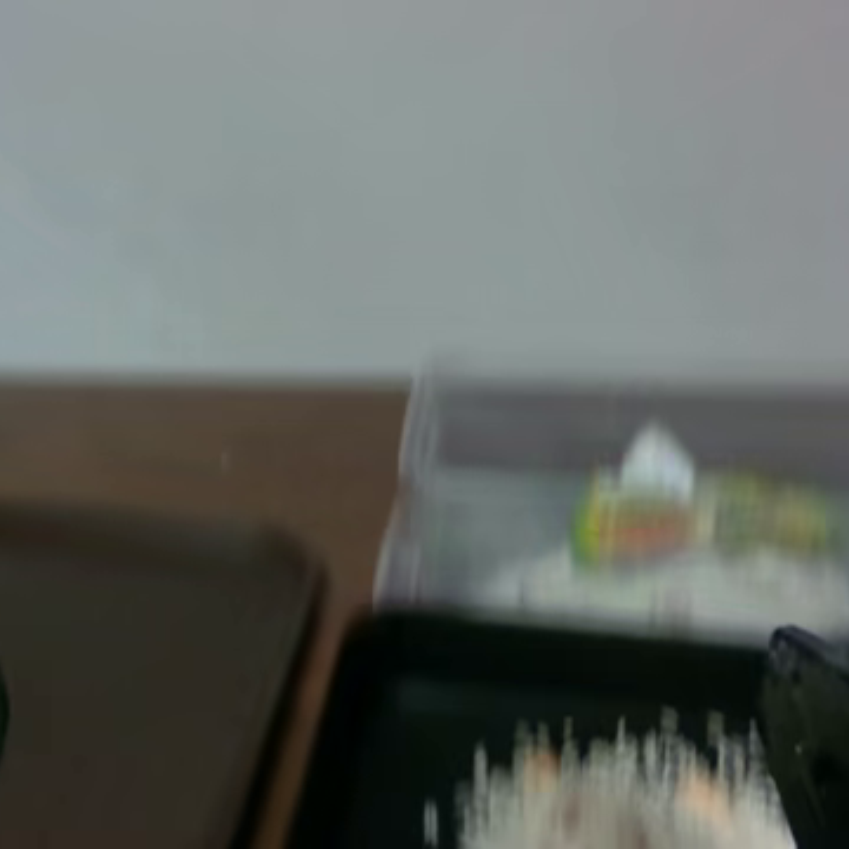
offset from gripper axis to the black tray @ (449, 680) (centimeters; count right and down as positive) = [4, 17]
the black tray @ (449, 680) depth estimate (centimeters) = 33
